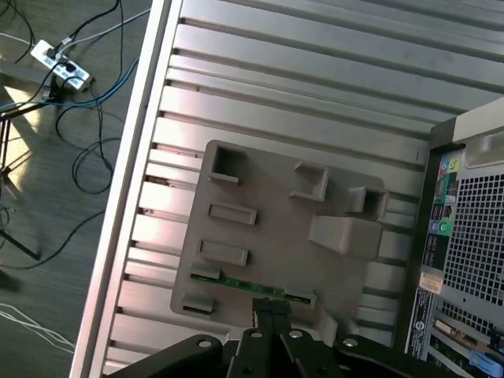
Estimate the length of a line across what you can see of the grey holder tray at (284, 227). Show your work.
Physical size ≈ 21.6 cm
Opposite edges: (188, 224), (366, 265)
Size in pixels = sqrt((366 - 188)^2 + (265 - 224)^2) = 183 px
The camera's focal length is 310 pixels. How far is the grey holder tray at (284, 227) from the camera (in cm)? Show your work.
Distance from the camera = focal length * physical size / size in pixels = 310 * 21.6 / 183 = 36.6 cm
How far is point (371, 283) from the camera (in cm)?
37.4
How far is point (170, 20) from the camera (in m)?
0.38
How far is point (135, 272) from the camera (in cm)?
36.8
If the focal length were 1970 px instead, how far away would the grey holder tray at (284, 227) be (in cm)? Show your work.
Distance from the camera = focal length * physical size / size in pixels = 1970 * 21.6 / 183 = 232.5 cm
